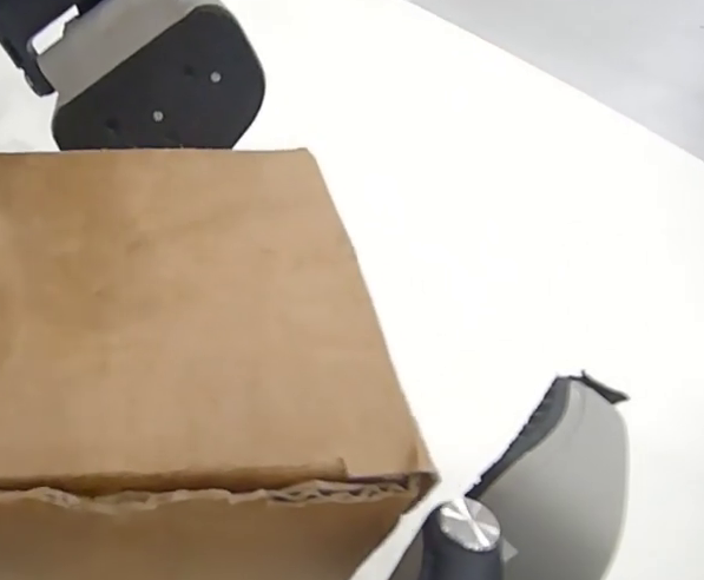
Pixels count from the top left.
- Depth of the spot at pixel (492, 433) from the viewer? (Unit: cm) Return JSON.
- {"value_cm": 19.1}
- So how far is the spot at pixel (112, 268) from the spot at pixel (540, 38)? (Unit: cm) Return JSON.
- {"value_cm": 276.8}
- Please tell me the depth of the spot at pixel (422, 275) as seen from the camera. (Unit: cm) Return JSON.
- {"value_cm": 23.5}
- How far is the spot at pixel (502, 547) from where the picture was taken? (Unit: cm) Return JSON.
- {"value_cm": 8.1}
- What depth would a depth sensor at the camera report for the spot at pixel (422, 453)? (Unit: cm) Return JSON.
- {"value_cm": 7.9}
- For the spot at pixel (306, 106) and the spot at pixel (540, 38), whose distance to the camera is larger? Return JSON.
- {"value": "spot at pixel (540, 38)"}
